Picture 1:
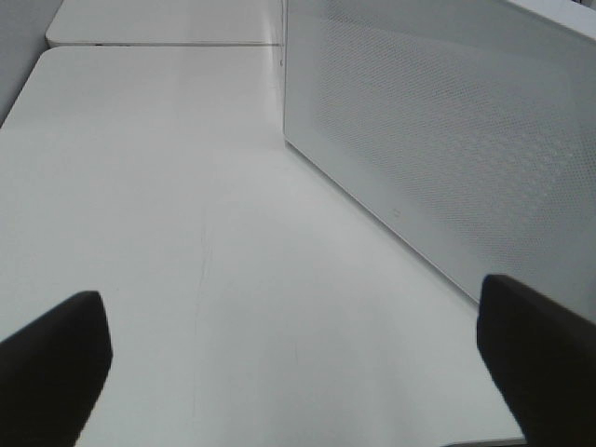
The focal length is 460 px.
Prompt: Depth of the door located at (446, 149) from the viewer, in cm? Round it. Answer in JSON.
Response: {"answer_cm": 36}

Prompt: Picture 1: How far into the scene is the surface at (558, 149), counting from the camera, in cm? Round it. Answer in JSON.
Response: {"answer_cm": 29}

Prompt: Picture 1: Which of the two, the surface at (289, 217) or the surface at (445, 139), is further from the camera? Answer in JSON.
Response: {"answer": "surface at (289, 217)"}

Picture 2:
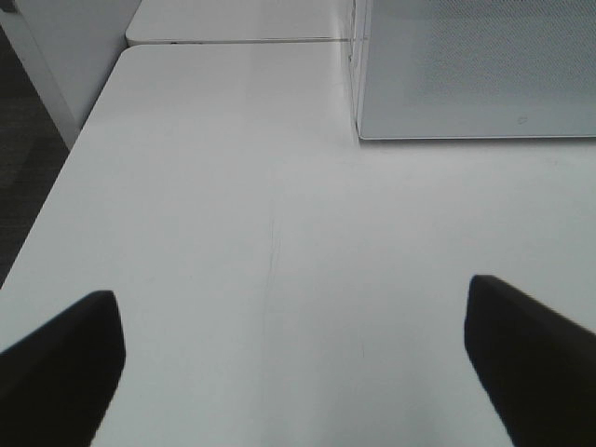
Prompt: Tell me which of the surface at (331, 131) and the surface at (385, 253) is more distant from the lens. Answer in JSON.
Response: {"answer": "surface at (331, 131)"}

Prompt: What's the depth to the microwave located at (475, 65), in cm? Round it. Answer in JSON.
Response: {"answer_cm": 46}

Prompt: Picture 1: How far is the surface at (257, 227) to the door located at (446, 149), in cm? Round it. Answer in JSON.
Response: {"answer_cm": 21}

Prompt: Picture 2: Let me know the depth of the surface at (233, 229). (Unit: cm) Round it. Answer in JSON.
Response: {"answer_cm": 47}

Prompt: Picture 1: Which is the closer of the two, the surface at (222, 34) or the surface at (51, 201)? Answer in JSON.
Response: {"answer": "surface at (51, 201)"}

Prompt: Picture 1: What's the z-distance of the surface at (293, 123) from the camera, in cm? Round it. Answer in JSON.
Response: {"answer_cm": 52}

